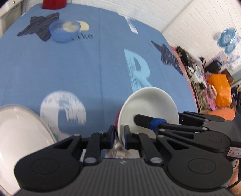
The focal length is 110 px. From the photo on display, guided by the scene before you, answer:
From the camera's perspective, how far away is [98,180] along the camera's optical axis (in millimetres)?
43

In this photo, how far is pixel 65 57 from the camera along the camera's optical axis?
0.259 metres

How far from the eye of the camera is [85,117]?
0.226m

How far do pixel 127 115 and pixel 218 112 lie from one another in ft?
2.945

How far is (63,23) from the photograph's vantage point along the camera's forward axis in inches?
11.60

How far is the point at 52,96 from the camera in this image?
8.19 inches

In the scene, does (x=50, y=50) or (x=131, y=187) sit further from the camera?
(x=50, y=50)

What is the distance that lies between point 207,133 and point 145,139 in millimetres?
77

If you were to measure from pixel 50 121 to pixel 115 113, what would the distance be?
14.6 centimetres

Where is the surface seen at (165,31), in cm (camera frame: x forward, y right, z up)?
(69.2, 30.6, 52.1)

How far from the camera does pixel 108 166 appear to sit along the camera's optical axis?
5.4 centimetres

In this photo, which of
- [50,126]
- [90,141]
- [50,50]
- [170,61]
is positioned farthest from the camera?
[170,61]

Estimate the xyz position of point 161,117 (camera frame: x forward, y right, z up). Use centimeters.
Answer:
(19.0, 6.5, -3.0)

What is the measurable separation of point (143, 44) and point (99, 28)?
21.2cm

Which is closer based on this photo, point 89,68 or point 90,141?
point 90,141

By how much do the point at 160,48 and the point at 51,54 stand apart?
19.93 inches

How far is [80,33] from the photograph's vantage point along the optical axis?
0.320m

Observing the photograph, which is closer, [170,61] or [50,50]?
[50,50]

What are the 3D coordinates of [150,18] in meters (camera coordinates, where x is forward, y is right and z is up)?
(0.592, 0.172, 0.546)

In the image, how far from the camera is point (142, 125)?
0.166 metres

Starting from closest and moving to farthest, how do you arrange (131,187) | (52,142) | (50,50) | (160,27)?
(131,187), (52,142), (50,50), (160,27)

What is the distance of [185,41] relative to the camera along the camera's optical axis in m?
0.795

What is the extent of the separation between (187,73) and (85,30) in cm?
78.4
